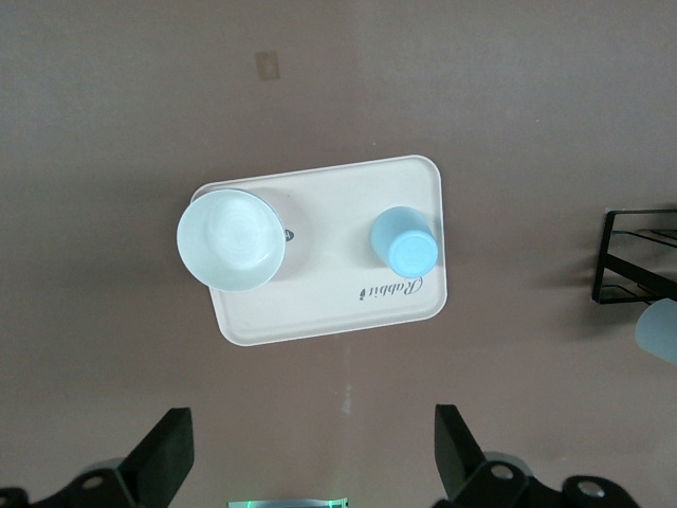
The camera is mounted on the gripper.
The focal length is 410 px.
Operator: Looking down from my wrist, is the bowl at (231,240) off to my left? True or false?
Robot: true
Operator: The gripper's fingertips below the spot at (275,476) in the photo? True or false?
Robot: False.
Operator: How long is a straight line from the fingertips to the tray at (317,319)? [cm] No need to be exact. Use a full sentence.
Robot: Measured from the fingertips, the tray at (317,319) is 40 cm away.
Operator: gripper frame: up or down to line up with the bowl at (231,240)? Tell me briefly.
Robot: Move the gripper up.
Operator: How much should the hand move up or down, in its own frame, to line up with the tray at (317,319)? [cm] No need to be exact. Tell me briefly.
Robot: Shift 5 cm down.
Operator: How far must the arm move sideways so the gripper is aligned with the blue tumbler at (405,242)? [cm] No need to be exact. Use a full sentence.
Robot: To line the gripper up with the blue tumbler at (405,242), it needs to move 8 cm to the right.
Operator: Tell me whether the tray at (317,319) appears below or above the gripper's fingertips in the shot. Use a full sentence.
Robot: In the shot, the tray at (317,319) is above the gripper's fingertips.
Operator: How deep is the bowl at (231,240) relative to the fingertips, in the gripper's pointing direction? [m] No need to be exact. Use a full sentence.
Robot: In the gripper's forward direction, the gap from the tips to the bowl at (231,240) measures 0.34 m.
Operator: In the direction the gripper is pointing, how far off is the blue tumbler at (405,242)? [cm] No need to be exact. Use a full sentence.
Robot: The blue tumbler at (405,242) lies ahead of the gripper tips, along the gripper axis, by 29 cm.
